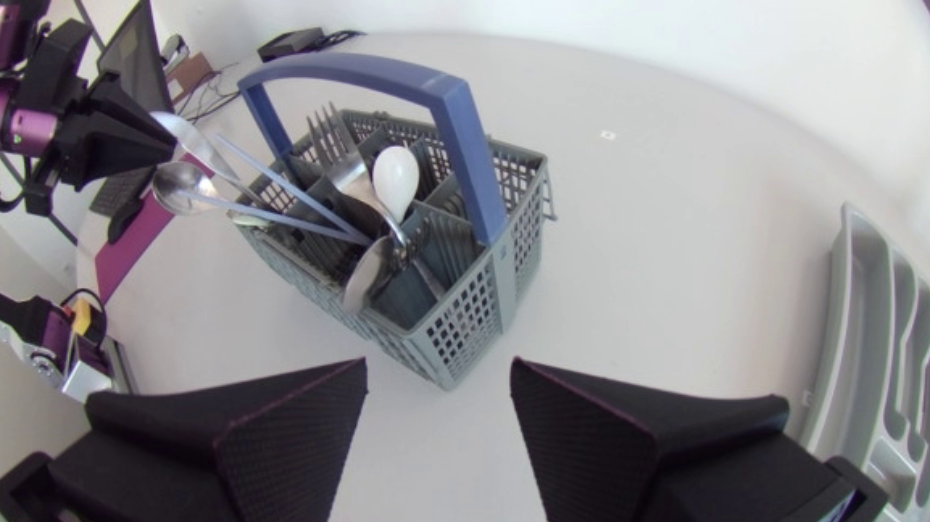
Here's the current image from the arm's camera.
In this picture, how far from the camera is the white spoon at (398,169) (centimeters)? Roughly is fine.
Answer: It's about 21 cm away.
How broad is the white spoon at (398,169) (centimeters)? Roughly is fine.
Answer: 3 cm wide.
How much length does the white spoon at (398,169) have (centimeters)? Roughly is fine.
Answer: It comes to about 5 cm.
